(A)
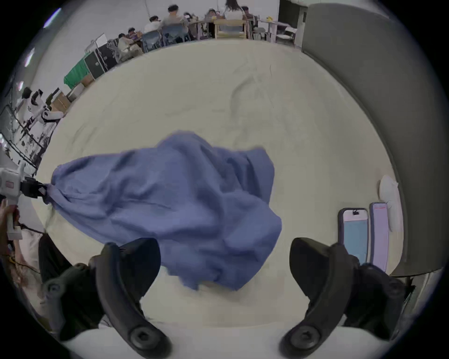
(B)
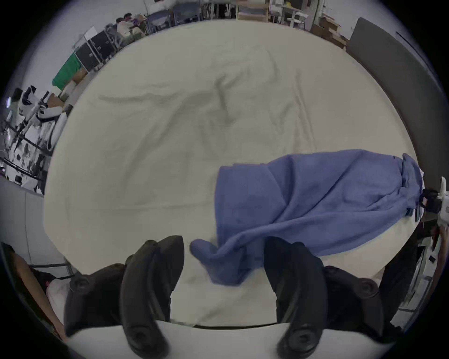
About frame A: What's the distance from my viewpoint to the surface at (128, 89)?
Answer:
34.2 cm.
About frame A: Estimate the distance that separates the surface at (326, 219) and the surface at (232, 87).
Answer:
34.5 cm.
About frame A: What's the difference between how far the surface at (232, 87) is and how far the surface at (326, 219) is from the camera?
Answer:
12.3 cm.
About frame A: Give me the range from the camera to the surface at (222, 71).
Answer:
32.8 cm.
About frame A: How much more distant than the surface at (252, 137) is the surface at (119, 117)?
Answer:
5.3 cm.
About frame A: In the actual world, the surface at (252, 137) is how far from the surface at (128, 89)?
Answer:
50.7 cm.
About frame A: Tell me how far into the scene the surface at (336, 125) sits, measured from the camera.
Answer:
23.5 cm.
